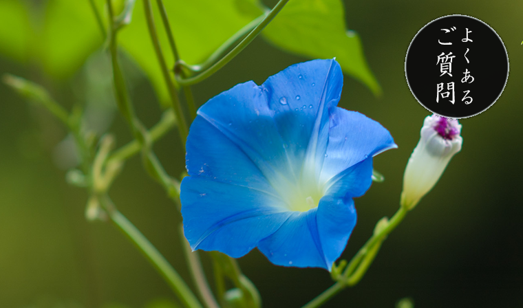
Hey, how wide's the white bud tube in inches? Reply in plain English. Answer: Approximately 0.5 in.
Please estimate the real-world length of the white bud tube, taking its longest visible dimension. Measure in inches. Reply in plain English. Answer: It's 1.5 in long.
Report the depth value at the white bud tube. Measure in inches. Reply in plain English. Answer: About 9.7 in from the camera.
